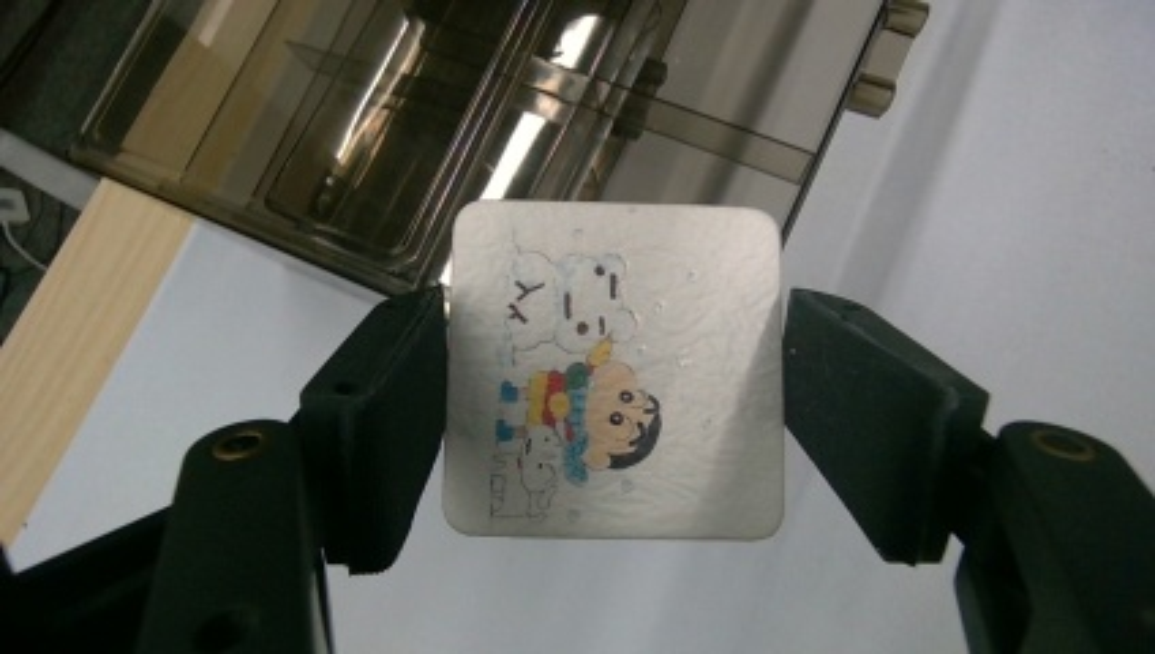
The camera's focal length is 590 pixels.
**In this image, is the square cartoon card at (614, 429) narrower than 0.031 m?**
No.

